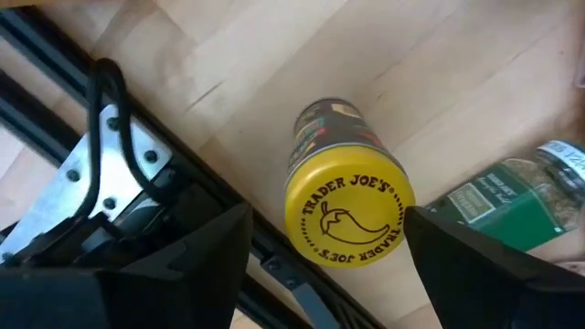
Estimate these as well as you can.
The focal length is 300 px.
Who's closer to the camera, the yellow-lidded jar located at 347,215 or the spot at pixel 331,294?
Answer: The yellow-lidded jar located at 347,215.
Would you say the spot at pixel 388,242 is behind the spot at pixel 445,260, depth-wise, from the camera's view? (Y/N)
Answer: Y.
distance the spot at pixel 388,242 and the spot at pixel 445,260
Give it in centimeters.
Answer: 3.9cm.
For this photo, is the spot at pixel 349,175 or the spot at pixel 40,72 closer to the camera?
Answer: The spot at pixel 349,175.
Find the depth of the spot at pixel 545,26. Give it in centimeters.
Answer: 17.3cm.
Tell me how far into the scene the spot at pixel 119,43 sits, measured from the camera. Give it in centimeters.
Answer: 19.0cm.
